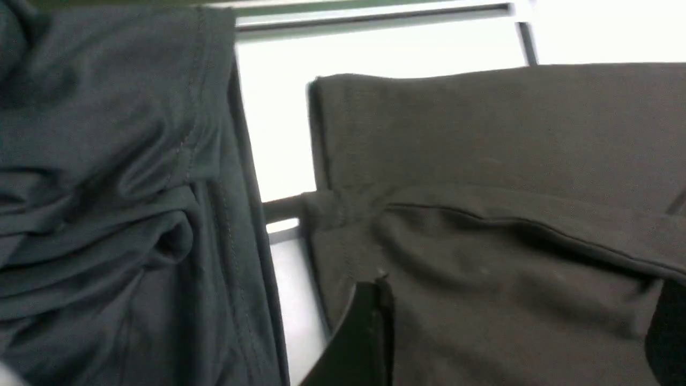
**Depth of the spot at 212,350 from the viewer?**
Around 21.9 centimetres.

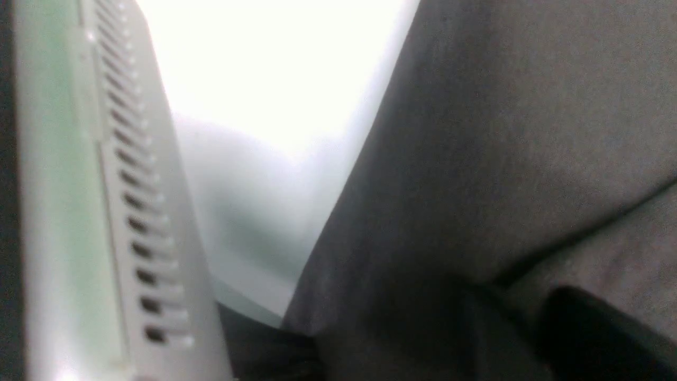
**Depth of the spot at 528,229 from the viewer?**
Around 14.0 centimetres.

